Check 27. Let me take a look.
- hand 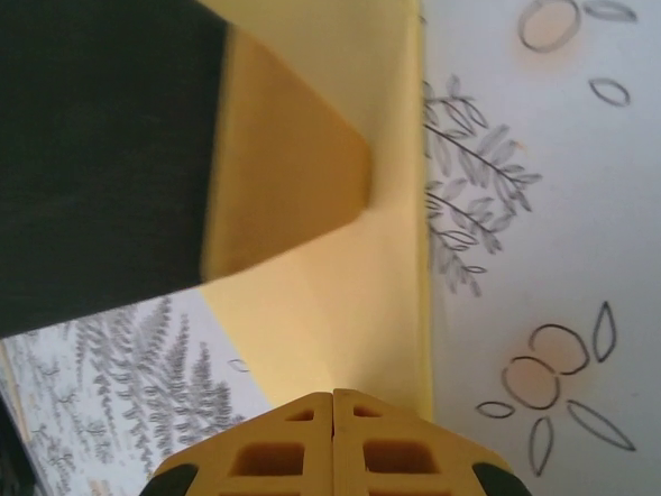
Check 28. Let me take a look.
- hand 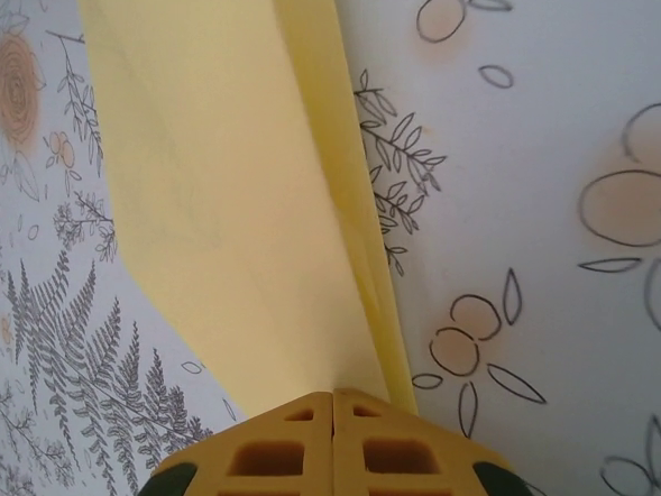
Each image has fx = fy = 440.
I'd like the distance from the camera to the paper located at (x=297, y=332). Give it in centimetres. 10.2
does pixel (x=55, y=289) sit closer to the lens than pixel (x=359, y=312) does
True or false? false
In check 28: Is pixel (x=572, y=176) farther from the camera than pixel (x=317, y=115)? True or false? false
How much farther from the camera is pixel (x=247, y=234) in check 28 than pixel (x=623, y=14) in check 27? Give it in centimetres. 4.5
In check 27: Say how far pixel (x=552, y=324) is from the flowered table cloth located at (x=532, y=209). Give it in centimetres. 2.0
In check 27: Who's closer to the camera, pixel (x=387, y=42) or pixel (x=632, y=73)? pixel (x=632, y=73)
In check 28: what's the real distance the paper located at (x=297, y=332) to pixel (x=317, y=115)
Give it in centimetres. 4.8
